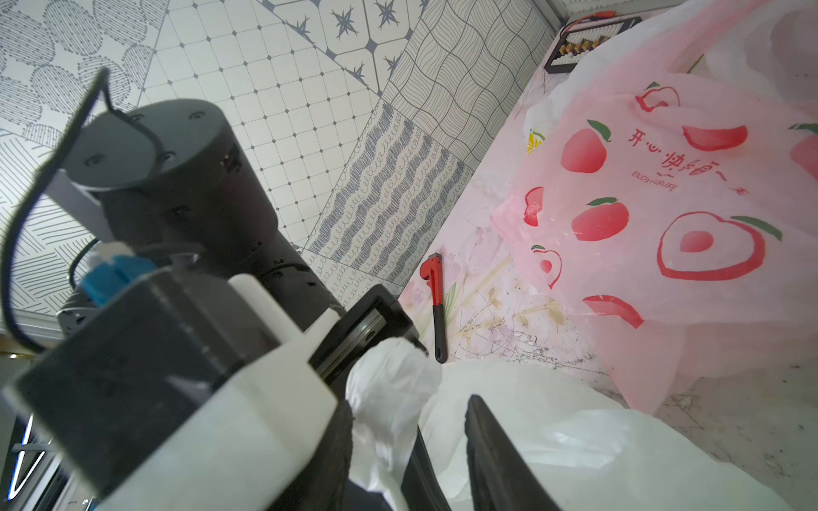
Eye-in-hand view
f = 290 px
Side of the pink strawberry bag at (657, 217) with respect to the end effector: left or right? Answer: Right, I think.
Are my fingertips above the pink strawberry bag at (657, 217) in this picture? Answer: No.
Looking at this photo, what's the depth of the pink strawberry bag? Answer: 27.1 centimetres, roughly.
